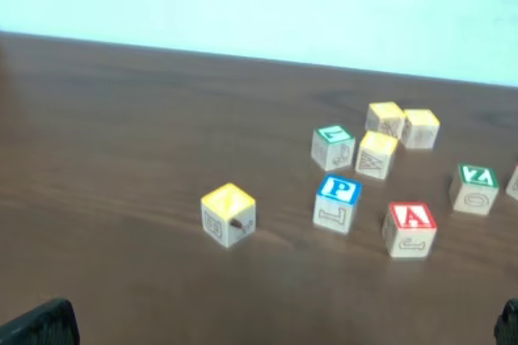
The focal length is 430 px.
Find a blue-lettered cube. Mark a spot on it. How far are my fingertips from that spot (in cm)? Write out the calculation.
Where the fingertips would meet: at (279, 324), depth ≈ 9.5 cm
Blue-lettered cube: at (340, 190), depth ≈ 33.0 cm
Ahead = object depth - fingertip depth = 33.0 - 9.5 = 23.5 cm
Right of the fingertips ≈ 4.5 cm
Down from the fingertips ≈ -2.1 cm
Straight-line distance = √(ahead² + right² + down²) = √(23.5² + 4.5² + (-2.1)²) = 24.0 cm
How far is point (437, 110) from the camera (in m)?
0.514
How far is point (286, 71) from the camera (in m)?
0.583
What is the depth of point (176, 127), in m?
0.451
